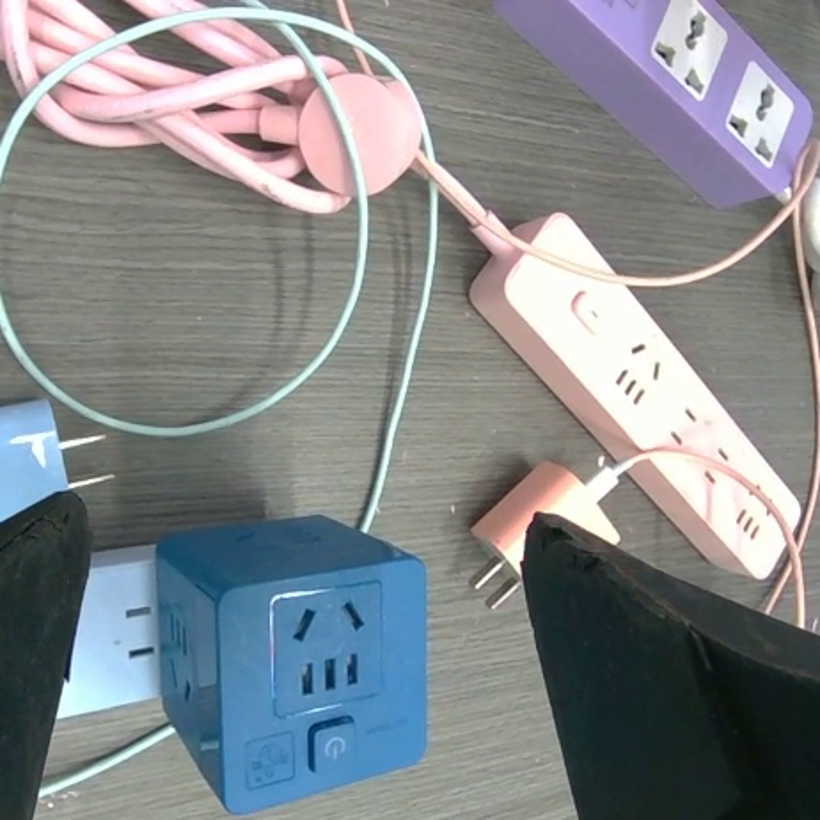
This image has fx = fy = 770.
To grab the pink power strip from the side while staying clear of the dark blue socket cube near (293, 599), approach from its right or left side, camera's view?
right
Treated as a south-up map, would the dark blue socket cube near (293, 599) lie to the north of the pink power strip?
yes
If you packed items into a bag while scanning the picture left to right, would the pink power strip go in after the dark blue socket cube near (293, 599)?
yes
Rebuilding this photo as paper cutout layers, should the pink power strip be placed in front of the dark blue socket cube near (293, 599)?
no
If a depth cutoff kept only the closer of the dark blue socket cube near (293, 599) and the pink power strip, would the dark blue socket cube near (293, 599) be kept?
yes
